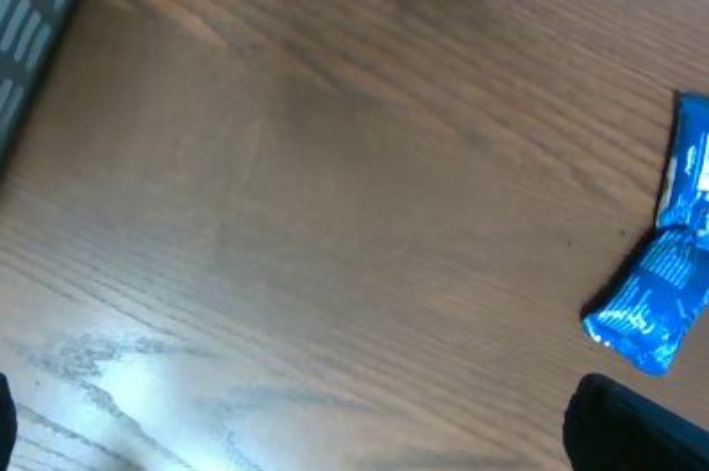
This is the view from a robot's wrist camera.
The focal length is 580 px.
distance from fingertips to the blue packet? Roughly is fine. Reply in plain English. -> Roughly 15 in.
